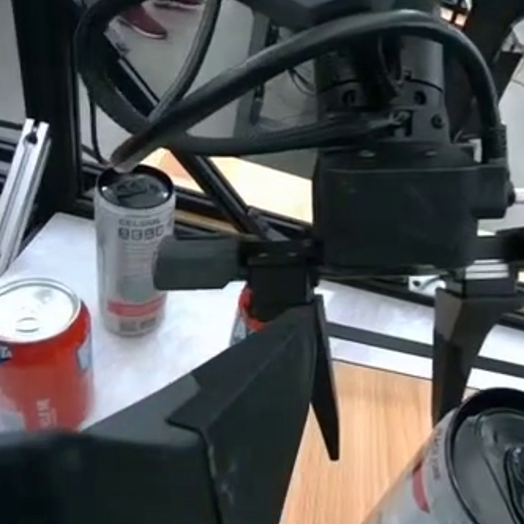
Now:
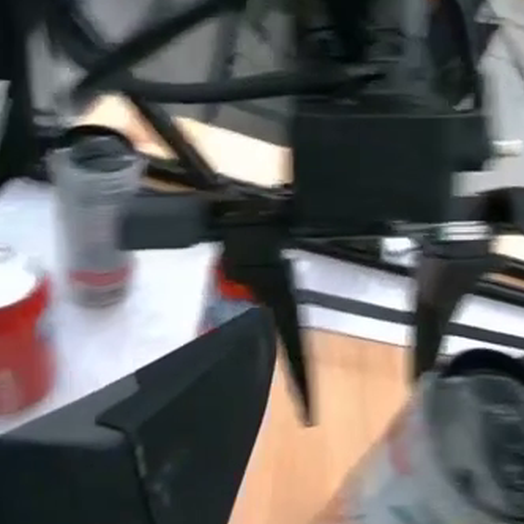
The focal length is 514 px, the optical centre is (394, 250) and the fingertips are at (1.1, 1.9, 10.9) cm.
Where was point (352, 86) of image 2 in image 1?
[374, 136]
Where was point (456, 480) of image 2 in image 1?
[481, 518]
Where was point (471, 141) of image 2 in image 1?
[488, 190]
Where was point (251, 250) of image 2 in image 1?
[281, 289]
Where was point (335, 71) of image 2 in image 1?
[358, 124]
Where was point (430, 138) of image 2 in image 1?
[448, 189]
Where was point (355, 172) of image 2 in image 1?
[383, 221]
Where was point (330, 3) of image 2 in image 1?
[360, 65]
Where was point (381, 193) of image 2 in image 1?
[401, 240]
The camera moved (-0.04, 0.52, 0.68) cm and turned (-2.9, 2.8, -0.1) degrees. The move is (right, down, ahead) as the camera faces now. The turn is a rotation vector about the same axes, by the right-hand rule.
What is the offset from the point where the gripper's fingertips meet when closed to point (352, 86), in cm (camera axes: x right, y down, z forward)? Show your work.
Same point in image 1: (374, 136)
Lens distortion: small
Without the rotation = (374, 136) rotated by (2.9, -2.8, 0.1) degrees = (349, 108)
Shift in y = 108 - 86 = 22 px
Pixels from centre = 108 - 250 = -142 px
Depth = (focal length * move down - pixels from centre * move ahead) / shift = (514 * 0.52 - (-142) * 0.68) / 22 = (267.28 - (-96.56)) / 22 = 363.84 / 22 = 16.5 cm
Right of the camera = (x - centre x) * depth / focal length = (352 - 394) * 16.5 / 514 = -1.3 cm
Down from the camera = (y - centre y) * depth / focal length = (86 - 250) * 16.5 / 514 = -5.3 cm
Offset = (right, down, depth) - fingertips = (-1.3, -5.3, 16.5) - (1.1, 1.9, 10.9) = (-2.4, -7.2, 5.6) cm
Would closing now pinch that exact spot? no
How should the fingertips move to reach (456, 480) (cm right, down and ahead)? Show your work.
Same point in image 1: (481, 518)
Lens distortion: small
Without the rotation = (481, 518) rotated by (2.9, -2.8, 0.1) degrees = (453, 484)
Shift in y = 484 - 480 = 4 px, too small to triangulate
Estimated depth: about 13.7 cm
Right of the camera = (x - centre x) * depth / focal length = (456 - 394) * 13.7 / 514 = 1.7 cm
Down from the camera = (y - centre y) * depth / focal length = (480 - 250) * 13.7 / 514 = 6.1 cm
Offset = (right, down, depth) - fingertips = (1.7, 6.1, 13.7) - (1.1, 1.9, 10.9) = (0.6, 4.2, 2.8) cm
Would closing now pinch that exact spot? no
